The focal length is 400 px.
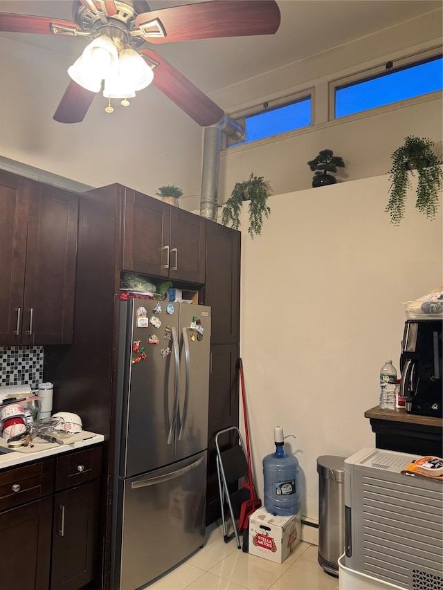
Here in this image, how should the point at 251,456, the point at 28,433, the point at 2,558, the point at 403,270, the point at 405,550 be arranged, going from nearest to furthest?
the point at 405,550 < the point at 2,558 < the point at 28,433 < the point at 403,270 < the point at 251,456

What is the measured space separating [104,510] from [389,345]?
214cm

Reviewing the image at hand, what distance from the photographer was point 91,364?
2.54 metres

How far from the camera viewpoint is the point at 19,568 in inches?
78.8

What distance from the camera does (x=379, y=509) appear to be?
149cm

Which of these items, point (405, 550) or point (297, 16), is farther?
point (297, 16)

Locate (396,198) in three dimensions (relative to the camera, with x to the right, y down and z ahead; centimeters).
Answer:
(124, -69, 287)

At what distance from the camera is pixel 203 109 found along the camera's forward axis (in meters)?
2.17

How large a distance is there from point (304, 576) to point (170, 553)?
87cm

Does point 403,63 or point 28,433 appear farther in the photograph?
point 403,63

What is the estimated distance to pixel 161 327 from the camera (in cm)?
258

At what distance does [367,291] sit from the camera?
9.72 feet

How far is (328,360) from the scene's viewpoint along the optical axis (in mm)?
3088

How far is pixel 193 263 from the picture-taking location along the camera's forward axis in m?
3.09

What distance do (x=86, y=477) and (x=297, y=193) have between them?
258cm

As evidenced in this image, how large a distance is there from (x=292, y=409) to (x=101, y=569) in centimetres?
169

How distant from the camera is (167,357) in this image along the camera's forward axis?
8.59 ft

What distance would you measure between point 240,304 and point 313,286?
701 millimetres

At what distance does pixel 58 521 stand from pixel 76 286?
139 cm

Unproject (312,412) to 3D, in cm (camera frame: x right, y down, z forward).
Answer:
(71, 92, 313)

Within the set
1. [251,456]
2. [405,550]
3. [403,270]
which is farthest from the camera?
[251,456]

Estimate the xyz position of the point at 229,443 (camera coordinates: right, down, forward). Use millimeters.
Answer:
(67, 1242, 3377)

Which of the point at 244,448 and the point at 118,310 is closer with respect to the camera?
the point at 118,310
